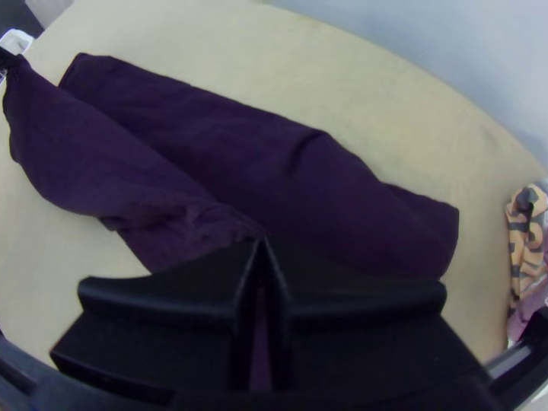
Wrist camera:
Q1. Looking at this photo, what's the depth of the spot at pixel (388,147)? Tell me briefly.
A1. It's about 25.3 cm away.

Q2. So how far is the spot at pixel (403,237) from the spot at pixel (141,354)? Tell me briefly.
A2. Somewhere around 21.0 cm.

Q3. is the spot at pixel (403,237) nearer to camera compared to the spot at pixel (262,75)
Reply YES or NO.
A3. YES

Q4. What's the camera depth reading for the spot at pixel (141,354)? Tell me briefly.
A4. Somewhere near 3.3 cm.

Q5. Say which is nearer to the lens: the spot at pixel (470,245) or the spot at pixel (160,46). Tell me briefly.
A5. Looks like the spot at pixel (470,245).

Q6. Camera distance of the spot at pixel (454,80)? Tell me briefly.
A6. It's roughly 30.2 cm from the lens.

